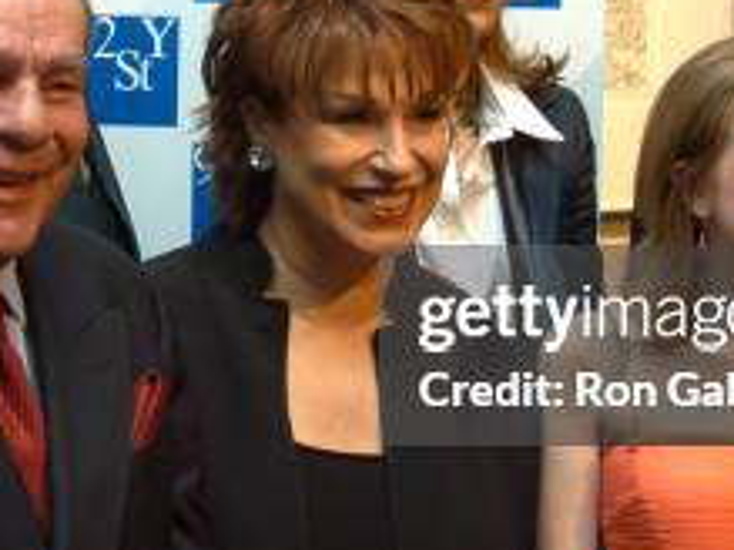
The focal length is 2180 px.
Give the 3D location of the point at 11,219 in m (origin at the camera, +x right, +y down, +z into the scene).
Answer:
(-0.35, -0.05, 2.17)

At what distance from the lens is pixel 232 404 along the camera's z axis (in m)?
2.52

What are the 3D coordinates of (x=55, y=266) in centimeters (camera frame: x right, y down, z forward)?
(-34, -1, 237)

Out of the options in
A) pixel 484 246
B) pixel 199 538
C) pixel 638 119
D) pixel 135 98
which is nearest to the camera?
pixel 199 538

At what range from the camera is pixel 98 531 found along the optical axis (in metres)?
2.21

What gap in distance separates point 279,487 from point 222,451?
0.08m

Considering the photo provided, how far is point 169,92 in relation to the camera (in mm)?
4005

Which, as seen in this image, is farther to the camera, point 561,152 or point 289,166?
point 561,152

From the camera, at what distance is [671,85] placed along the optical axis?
2.78 m

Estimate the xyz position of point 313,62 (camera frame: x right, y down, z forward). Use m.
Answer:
(-0.06, -0.25, 2.53)

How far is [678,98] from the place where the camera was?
109 inches

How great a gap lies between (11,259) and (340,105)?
0.46 m

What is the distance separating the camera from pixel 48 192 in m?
2.21

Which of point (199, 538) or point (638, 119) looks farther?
point (638, 119)

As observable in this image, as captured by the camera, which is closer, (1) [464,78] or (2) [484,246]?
(1) [464,78]

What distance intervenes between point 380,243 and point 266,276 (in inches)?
6.2

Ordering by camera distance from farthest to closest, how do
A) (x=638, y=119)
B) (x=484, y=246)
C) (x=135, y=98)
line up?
(x=638, y=119) → (x=135, y=98) → (x=484, y=246)

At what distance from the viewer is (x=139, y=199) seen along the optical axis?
4.02 m

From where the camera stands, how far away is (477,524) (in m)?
2.55

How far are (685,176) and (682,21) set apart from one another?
8.79ft

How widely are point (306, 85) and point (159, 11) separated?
59.9 inches

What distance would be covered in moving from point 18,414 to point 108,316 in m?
0.18

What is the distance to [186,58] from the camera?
401cm
